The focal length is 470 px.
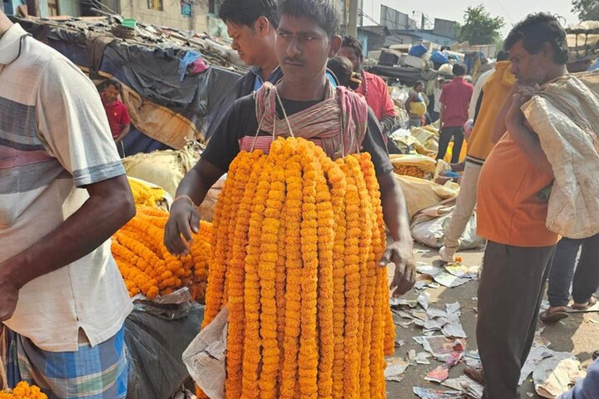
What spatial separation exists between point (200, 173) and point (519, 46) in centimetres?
190

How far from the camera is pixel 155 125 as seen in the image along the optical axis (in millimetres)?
7910

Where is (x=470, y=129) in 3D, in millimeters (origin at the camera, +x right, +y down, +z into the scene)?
(1896, -778, 5191)

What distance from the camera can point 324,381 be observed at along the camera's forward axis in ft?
4.79

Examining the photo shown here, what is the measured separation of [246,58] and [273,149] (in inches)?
59.7

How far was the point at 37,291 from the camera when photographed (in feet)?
4.46

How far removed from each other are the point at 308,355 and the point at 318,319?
0.11m

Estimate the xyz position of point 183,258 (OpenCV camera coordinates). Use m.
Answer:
(-0.59, 0.30, 2.40)

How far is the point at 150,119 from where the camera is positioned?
25.9ft

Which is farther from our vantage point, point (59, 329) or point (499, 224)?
point (499, 224)

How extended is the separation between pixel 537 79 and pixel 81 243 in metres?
2.37

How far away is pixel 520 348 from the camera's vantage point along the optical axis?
2506 mm

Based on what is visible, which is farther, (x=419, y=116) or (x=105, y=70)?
(x=419, y=116)

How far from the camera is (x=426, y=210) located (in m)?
5.99

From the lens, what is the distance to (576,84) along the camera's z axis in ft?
7.34

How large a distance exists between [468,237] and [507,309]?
331 cm

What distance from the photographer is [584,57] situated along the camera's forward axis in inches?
244

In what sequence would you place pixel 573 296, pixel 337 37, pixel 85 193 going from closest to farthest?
pixel 85 193 < pixel 337 37 < pixel 573 296

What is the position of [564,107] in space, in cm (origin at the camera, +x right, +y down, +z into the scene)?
(124, -43, 218)

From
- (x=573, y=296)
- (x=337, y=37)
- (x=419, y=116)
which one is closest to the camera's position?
(x=337, y=37)

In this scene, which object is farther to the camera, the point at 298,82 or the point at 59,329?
the point at 298,82

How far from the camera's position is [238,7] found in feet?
8.80

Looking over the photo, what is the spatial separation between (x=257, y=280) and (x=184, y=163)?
3628 millimetres
